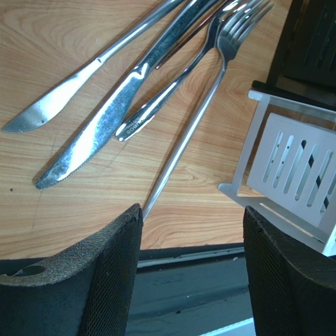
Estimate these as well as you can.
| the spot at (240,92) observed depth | 0.300 m |
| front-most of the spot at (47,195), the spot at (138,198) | The spot at (47,195) |
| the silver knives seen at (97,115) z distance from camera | 0.237 m |
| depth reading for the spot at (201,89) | 0.275 m |
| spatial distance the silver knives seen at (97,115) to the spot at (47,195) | 0.072 m |
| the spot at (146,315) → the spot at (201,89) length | 0.251 m |
